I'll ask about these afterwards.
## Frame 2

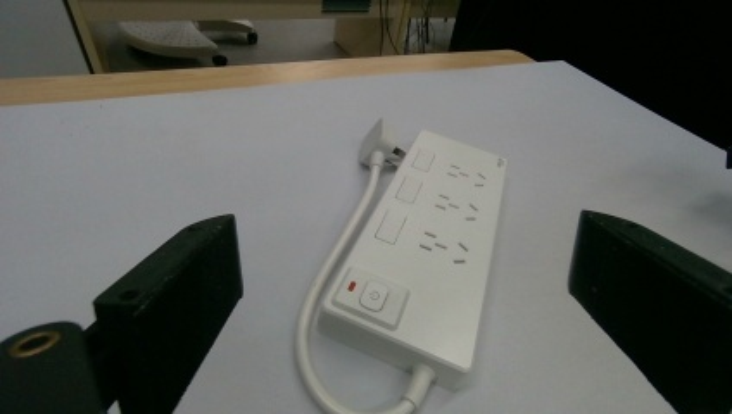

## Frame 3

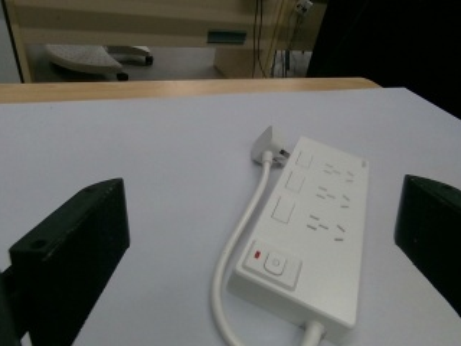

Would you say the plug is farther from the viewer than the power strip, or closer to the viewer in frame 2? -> farther
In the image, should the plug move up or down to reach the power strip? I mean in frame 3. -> down
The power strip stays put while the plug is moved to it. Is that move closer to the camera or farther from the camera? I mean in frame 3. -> closer
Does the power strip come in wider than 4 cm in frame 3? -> yes
